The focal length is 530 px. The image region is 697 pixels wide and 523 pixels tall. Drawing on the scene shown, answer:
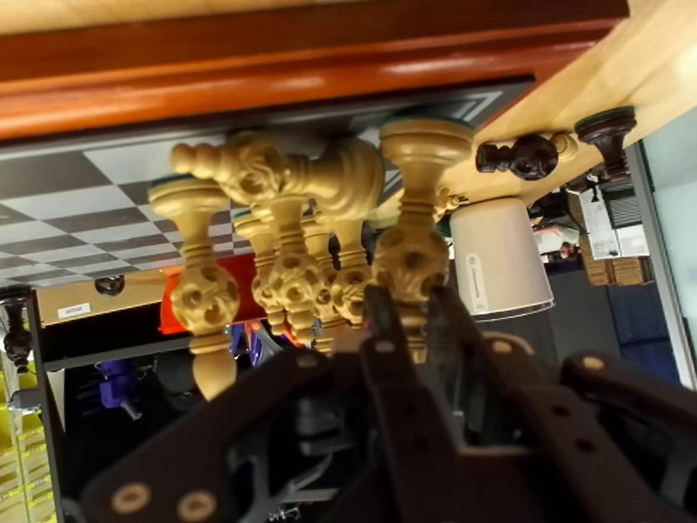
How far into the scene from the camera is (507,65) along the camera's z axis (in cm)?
15.2

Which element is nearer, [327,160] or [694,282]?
[327,160]

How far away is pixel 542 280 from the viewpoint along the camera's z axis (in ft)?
1.934

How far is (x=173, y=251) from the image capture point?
1.236 ft

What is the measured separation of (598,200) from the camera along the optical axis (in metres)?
5.196

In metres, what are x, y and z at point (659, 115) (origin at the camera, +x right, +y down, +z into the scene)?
(0.188, -0.089, 0.336)

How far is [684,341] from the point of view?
415.1 cm

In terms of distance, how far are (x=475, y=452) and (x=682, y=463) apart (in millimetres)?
43

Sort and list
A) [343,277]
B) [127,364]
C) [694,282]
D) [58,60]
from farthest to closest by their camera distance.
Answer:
[694,282]
[127,364]
[343,277]
[58,60]

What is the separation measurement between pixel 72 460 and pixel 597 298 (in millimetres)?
4870

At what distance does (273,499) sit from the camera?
10.9cm

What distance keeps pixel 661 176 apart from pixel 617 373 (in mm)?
4923

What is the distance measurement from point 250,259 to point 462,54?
0.396 meters

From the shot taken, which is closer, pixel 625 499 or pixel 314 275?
pixel 625 499

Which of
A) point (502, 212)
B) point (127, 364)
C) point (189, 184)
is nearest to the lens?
point (189, 184)

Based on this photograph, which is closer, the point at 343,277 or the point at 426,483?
the point at 426,483

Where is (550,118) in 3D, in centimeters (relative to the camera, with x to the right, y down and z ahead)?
(10.6, -7.6, 28.9)

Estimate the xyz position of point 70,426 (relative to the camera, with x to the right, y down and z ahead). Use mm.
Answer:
(-777, 463, 1447)

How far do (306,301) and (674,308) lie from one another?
4.721 metres

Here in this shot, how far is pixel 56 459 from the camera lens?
138.7cm

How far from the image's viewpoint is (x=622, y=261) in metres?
4.992

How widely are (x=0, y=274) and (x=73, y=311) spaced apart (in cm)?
118.0

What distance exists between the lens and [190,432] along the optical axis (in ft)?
0.305
